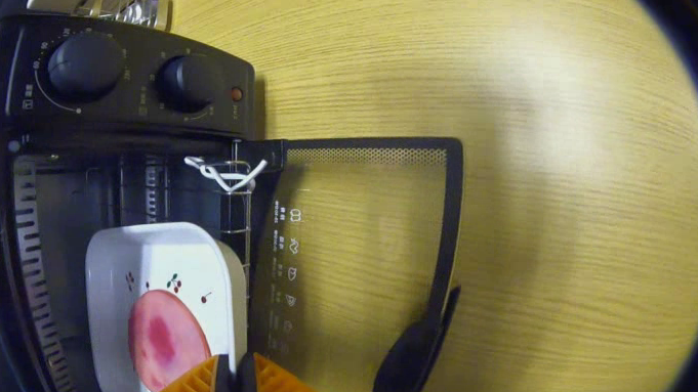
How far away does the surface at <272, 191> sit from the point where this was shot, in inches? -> approximately 8.7 in
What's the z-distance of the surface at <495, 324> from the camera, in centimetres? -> approximately 16.8 cm
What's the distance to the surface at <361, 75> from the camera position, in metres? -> approximately 0.211 m
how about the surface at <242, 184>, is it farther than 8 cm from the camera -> yes
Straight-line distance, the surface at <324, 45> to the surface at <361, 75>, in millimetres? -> approximately 43 mm
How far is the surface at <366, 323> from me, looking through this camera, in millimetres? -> approximately 193 mm
